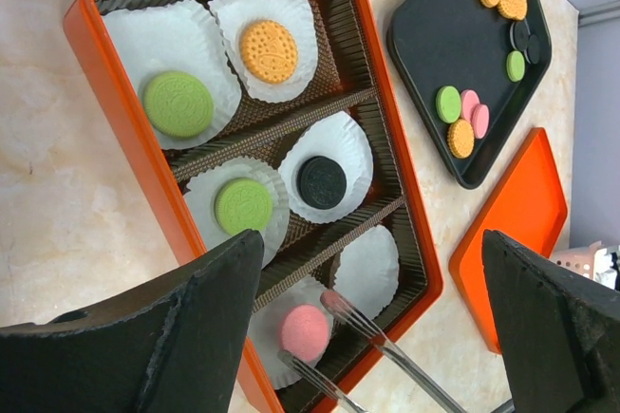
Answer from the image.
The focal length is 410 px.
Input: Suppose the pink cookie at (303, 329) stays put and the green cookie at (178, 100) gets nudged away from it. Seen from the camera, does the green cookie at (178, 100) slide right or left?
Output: left
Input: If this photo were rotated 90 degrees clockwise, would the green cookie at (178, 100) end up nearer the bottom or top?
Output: top
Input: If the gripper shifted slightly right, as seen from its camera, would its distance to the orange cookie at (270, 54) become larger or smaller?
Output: larger
